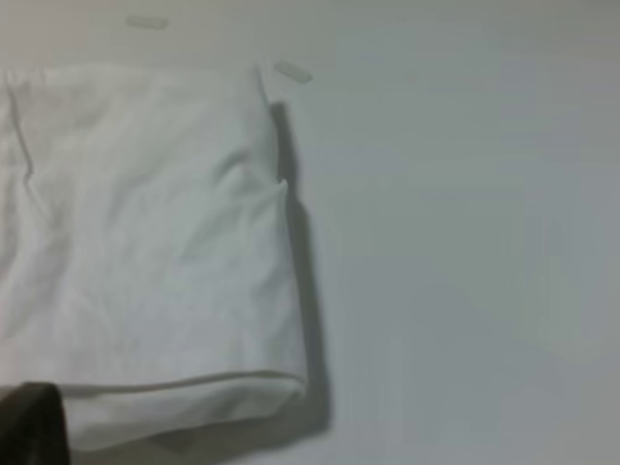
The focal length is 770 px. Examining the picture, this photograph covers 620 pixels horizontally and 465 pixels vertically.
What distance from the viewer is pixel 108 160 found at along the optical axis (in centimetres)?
46.8

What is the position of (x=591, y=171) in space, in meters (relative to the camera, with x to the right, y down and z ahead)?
(0.182, -0.040, 0.498)

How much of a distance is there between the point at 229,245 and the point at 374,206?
0.351 feet

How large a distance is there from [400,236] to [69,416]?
213mm

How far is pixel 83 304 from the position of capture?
0.395 metres

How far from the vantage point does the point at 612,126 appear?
1.725 feet

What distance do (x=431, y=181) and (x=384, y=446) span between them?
188 millimetres

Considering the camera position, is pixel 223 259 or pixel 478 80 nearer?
pixel 223 259

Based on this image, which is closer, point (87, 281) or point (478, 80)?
point (87, 281)

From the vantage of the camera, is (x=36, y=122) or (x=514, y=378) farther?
(x=36, y=122)

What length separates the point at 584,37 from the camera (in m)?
0.593

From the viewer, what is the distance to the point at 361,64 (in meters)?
0.578

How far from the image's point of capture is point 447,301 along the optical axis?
1.410 ft

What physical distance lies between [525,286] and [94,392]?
239 millimetres

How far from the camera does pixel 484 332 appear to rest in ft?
1.362

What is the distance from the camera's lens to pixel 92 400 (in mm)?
348

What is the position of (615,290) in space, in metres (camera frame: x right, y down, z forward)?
(0.172, 0.033, 0.433)

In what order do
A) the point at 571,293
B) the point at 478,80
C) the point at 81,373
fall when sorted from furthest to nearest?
the point at 478,80, the point at 571,293, the point at 81,373

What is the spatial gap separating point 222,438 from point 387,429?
0.265 ft

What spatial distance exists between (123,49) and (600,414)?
1.388 ft

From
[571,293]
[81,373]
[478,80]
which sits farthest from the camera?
[478,80]

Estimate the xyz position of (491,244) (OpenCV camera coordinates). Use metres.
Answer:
(0.108, 0.007, 0.458)

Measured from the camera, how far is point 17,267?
1.364ft
